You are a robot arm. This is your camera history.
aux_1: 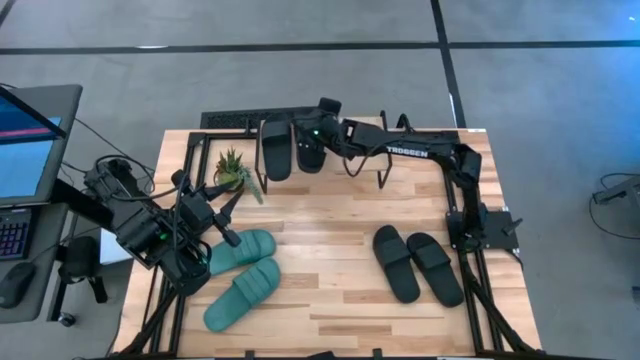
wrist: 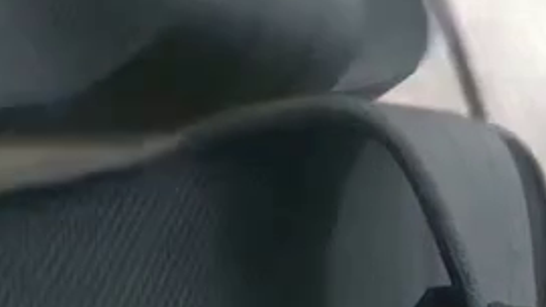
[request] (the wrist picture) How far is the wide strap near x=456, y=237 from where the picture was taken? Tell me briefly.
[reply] Maybe 3.8 in.
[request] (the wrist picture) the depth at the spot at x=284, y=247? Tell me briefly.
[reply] Somewhere near 5.2 in.
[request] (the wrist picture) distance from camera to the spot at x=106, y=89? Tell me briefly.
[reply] About 5.2 in.
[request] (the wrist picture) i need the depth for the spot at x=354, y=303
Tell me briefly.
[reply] About 5.2 in.
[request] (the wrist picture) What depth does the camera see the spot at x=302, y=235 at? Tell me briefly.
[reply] 5.2 in.
